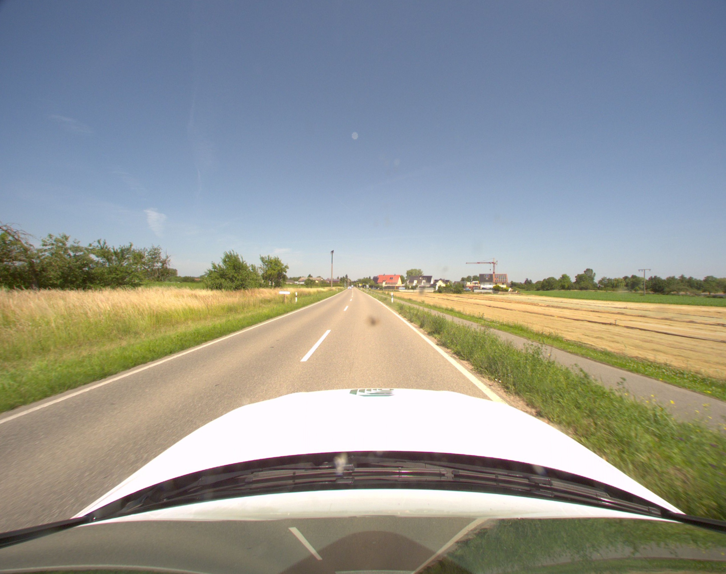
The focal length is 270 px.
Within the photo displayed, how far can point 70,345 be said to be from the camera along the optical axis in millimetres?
7598

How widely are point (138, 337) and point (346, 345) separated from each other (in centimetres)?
705

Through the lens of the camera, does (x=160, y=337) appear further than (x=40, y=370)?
Yes

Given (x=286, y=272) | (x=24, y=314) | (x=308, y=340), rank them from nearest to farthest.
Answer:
(x=308, y=340) < (x=24, y=314) < (x=286, y=272)

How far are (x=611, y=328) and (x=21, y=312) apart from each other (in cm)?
2764

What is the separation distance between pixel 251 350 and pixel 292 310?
10.9 m

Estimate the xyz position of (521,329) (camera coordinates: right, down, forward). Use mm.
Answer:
(7736, 2166, 13670)

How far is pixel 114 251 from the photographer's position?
65.3ft

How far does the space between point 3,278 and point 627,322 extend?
1608 inches

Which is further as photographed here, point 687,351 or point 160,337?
point 687,351

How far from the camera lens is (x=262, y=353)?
249 inches

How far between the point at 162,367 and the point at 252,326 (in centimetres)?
554

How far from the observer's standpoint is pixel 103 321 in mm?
9147

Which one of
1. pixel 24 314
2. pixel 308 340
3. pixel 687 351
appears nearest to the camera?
pixel 308 340

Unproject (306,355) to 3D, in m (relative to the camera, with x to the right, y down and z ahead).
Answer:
(-1.37, 1.55, 6.07)

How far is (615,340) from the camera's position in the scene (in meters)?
12.6

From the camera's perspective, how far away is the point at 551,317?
22812 millimetres

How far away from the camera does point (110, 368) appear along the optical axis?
4931mm

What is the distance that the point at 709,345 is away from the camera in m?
12.3

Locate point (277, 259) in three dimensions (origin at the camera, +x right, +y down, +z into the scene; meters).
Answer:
(-13.65, -3.92, 41.17)

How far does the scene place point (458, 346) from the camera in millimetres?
6106

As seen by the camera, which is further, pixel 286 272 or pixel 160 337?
pixel 286 272

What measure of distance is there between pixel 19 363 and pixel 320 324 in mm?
7696
